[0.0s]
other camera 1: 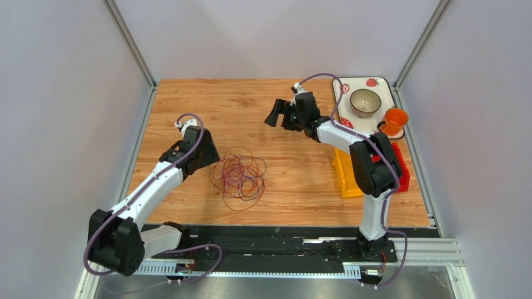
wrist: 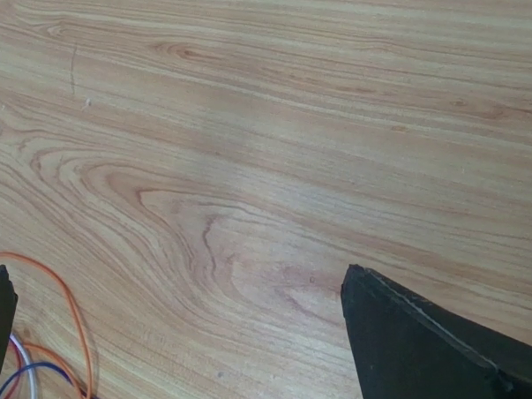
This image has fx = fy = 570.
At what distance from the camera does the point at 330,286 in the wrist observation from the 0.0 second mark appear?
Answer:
about 22.3 cm
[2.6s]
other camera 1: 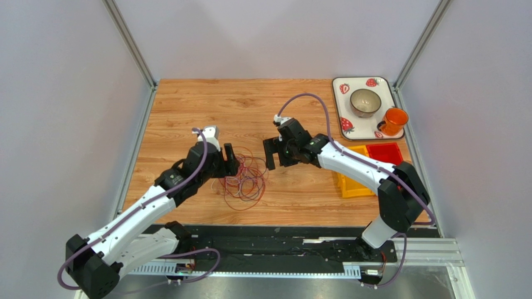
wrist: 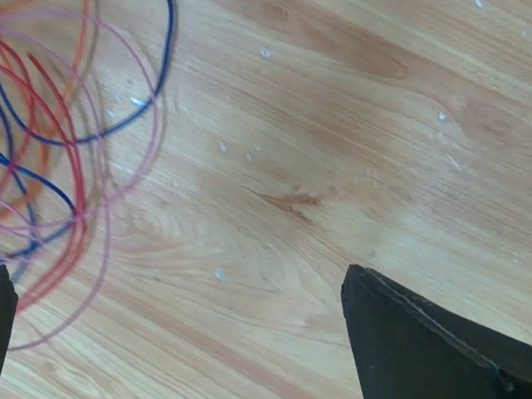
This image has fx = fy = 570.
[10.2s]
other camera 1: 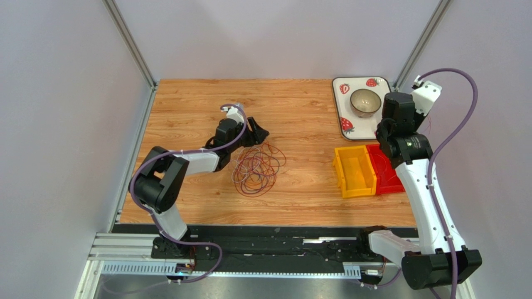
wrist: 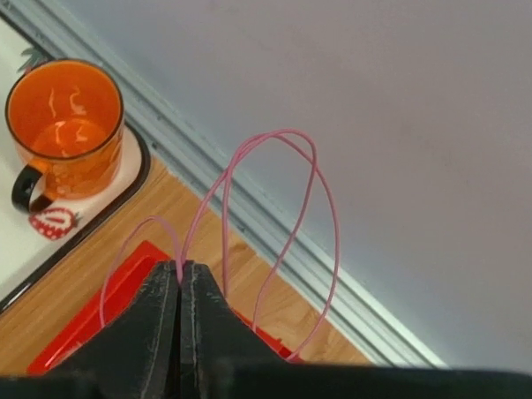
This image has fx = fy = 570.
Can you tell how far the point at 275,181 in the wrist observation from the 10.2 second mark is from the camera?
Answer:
about 54.1 cm
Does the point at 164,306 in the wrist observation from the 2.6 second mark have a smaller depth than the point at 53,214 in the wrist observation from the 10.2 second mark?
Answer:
yes
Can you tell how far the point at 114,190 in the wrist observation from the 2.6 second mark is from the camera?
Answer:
about 23.9 cm
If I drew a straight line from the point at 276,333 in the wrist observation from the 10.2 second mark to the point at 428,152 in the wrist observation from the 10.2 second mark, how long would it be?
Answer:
about 18.7 cm
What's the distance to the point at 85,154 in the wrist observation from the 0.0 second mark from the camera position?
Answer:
about 27.8 cm
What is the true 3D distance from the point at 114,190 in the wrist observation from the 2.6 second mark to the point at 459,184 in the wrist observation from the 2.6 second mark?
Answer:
about 13.8 cm
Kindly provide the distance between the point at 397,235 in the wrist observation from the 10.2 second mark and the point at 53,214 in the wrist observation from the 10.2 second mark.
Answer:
about 28.2 cm
